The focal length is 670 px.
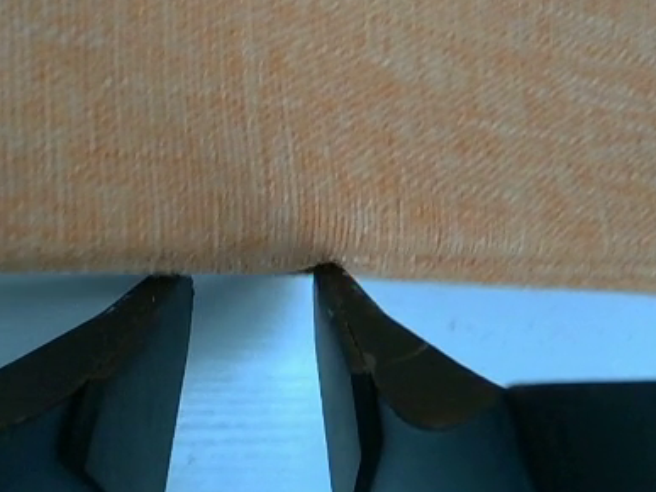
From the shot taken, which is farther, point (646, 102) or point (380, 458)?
point (646, 102)

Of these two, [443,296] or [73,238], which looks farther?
[443,296]

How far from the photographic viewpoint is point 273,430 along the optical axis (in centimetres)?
17.1

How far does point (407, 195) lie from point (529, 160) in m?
0.038

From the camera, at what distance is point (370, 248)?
163mm

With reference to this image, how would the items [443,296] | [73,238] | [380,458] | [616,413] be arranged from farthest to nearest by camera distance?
[443,296], [73,238], [380,458], [616,413]

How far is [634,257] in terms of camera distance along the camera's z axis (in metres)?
0.199

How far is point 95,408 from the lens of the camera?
7.4cm

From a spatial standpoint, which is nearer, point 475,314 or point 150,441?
point 150,441

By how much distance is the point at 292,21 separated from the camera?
0.147 metres

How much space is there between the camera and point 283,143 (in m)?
0.149

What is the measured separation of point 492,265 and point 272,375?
0.065 meters

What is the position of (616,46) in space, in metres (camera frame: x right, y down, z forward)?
(0.078, -0.054, 0.182)

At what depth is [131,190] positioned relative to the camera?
139mm

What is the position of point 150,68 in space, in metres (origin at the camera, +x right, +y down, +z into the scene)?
(-0.038, -0.038, 0.137)

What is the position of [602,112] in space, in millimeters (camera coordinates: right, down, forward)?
(75, -37, 184)

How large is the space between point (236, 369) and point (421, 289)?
0.054 meters

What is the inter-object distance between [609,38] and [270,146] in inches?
3.97

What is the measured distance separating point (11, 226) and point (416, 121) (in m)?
0.096

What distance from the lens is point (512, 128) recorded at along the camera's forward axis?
0.174 m

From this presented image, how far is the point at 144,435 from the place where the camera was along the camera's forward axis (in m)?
0.103

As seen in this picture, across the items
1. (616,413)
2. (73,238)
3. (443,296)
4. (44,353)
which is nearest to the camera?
(616,413)

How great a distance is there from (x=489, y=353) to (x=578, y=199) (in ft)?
0.165
